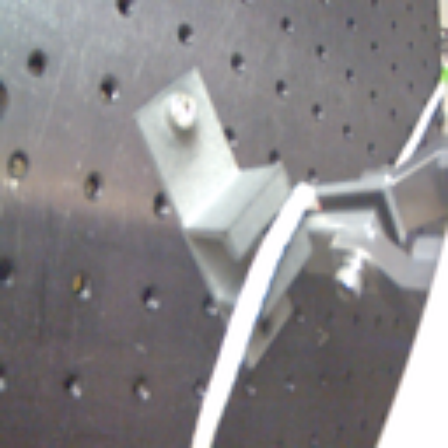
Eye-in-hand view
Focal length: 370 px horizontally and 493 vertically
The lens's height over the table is 11 cm.
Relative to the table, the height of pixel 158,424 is 0 cm.
